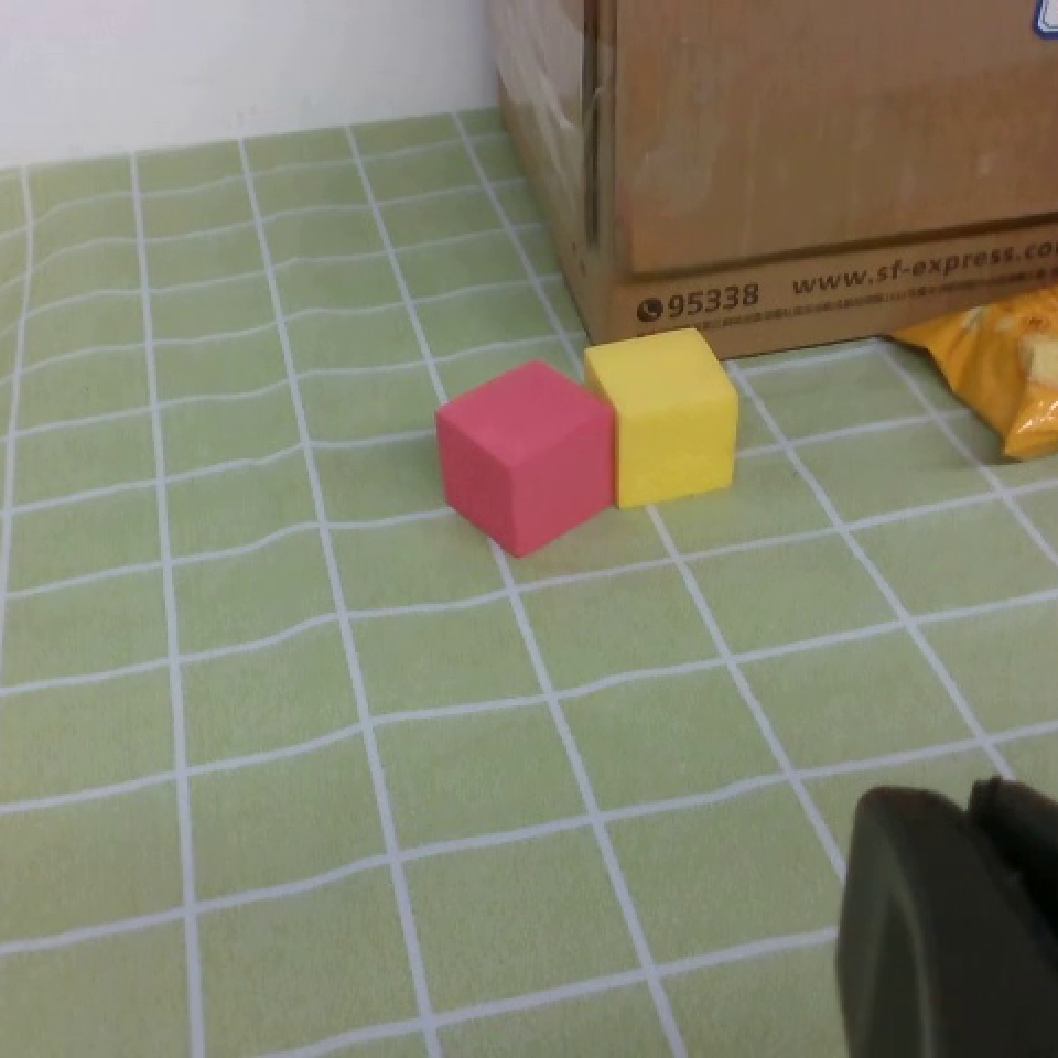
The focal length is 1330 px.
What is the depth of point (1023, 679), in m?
0.342
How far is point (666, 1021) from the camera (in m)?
0.282
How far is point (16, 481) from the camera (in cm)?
44.5
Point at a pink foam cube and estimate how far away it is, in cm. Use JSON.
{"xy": [523, 455], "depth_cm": 37.2}
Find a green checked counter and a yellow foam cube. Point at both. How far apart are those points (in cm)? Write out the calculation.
Green checked counter: at (281, 730), depth ≈ 35.1 cm
Yellow foam cube: at (664, 415), depth ≈ 38.5 cm
Gap in the image plane ≈ 13.8 cm
Depth gap = 38.5 - 35.1 = 3.4 cm
Distance = sqrt(gap in the image plane^2 + depth gap^2) = sqrt(13.8^2 + 3.4^2) = 14.2 cm
